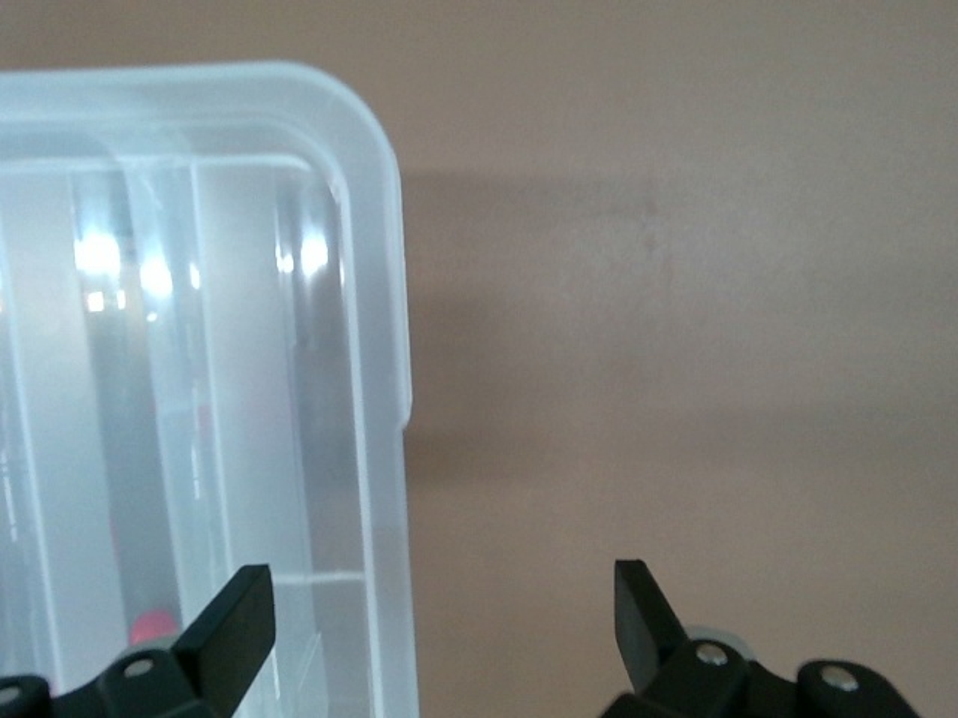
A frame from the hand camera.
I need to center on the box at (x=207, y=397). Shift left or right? Left
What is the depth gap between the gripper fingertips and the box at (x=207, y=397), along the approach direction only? 152 mm
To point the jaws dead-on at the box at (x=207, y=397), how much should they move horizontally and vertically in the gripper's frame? 136 mm to the left, then 23 mm up
